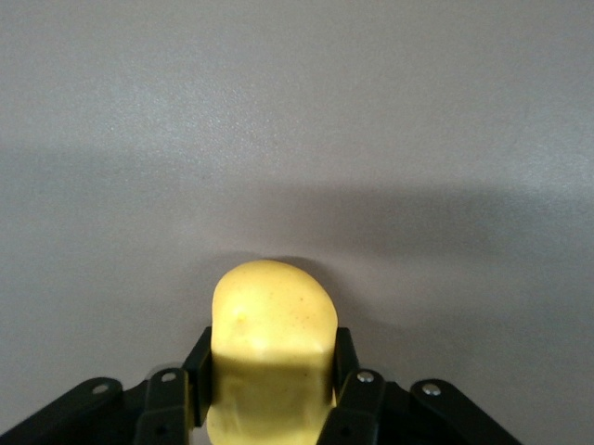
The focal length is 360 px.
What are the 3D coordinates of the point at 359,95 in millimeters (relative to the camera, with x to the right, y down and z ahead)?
(25, -55, 149)

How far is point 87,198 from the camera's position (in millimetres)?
164

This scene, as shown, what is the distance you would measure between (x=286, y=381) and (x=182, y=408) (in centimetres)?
4.4

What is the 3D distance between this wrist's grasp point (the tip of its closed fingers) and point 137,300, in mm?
72

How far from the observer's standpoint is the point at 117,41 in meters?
0.154

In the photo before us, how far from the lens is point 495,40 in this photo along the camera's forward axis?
14.2 centimetres

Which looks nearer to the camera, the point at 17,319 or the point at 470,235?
the point at 470,235

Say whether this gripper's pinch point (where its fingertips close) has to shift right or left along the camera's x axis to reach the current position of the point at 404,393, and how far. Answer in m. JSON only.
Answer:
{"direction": "right", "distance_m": 0.044}

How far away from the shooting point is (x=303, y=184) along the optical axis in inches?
6.13

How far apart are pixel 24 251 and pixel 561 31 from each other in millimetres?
252

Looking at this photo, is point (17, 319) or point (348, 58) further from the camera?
point (17, 319)

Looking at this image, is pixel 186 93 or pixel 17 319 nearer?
pixel 186 93

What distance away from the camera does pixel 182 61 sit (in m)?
0.153

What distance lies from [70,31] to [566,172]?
0.218 m

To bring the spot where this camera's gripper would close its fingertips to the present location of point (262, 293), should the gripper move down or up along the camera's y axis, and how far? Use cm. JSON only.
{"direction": "up", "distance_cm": 3.7}

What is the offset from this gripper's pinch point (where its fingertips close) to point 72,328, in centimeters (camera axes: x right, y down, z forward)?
(-10.0, -1.2, 0.9)

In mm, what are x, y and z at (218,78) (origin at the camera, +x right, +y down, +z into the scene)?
(-35, -63, 153)

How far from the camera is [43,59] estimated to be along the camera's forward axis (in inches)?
6.18

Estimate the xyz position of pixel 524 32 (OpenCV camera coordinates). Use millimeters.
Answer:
(89, -76, 141)

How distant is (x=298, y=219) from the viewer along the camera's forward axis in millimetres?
158

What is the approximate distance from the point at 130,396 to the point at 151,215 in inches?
3.09

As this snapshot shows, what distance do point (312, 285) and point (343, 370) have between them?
0.035 meters

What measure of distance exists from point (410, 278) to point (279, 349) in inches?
2.60

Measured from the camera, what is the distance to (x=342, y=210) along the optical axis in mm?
156

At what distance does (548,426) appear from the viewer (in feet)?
0.526
